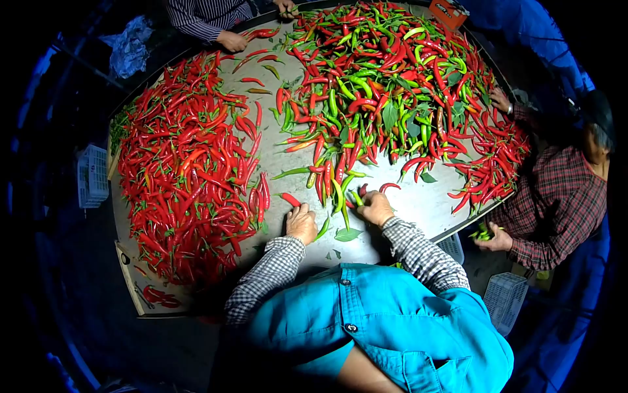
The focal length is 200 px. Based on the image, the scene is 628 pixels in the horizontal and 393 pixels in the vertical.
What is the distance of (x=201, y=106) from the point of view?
608 mm

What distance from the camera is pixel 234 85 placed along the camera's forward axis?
2.177 feet

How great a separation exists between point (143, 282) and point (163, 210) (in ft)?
1.478

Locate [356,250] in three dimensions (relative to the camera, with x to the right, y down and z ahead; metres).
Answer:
(0.124, 0.156, 0.591)

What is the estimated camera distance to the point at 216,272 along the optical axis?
562mm

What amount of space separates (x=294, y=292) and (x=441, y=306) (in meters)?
0.214

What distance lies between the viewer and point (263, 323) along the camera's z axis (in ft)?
0.783

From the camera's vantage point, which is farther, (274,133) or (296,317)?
(274,133)

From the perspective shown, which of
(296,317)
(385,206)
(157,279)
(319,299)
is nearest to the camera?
(296,317)

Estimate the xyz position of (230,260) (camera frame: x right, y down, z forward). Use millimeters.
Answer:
(-277, 201, 593)

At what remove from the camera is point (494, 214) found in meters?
0.633

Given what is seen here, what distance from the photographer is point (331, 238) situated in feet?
1.966

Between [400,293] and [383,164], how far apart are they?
451 mm

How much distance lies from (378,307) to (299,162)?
1.618 feet

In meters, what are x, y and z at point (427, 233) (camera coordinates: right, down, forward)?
(0.350, 0.108, 0.556)

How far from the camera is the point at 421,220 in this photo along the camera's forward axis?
56.8 cm

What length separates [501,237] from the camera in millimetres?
432

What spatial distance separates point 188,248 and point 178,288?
254mm

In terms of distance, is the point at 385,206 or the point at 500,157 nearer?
the point at 385,206

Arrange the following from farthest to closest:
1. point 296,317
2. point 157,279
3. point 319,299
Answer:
point 157,279
point 319,299
point 296,317

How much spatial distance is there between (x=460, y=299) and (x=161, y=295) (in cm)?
98.0

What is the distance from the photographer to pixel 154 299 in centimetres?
60.0
